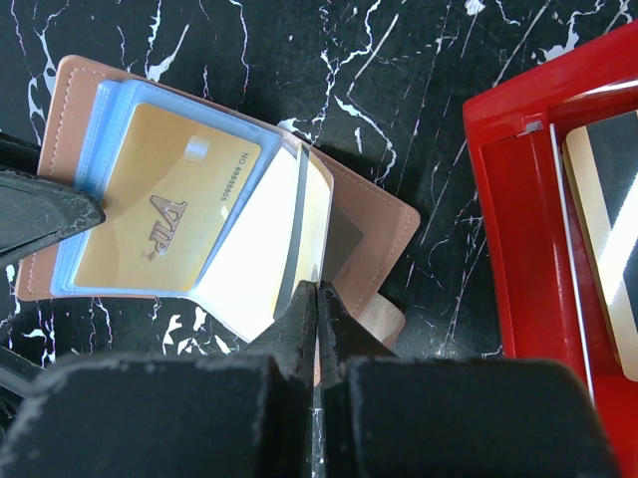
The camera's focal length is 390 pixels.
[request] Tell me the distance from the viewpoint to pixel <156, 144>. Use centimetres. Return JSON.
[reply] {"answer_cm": 14.6}
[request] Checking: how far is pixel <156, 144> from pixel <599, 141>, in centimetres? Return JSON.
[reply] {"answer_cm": 15.1}
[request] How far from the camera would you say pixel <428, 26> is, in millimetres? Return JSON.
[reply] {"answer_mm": 151}
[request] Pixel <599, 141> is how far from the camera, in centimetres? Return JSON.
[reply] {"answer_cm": 12.0}
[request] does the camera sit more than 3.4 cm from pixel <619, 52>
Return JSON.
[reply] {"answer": true}
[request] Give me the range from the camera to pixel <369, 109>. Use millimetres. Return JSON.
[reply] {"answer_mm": 164}
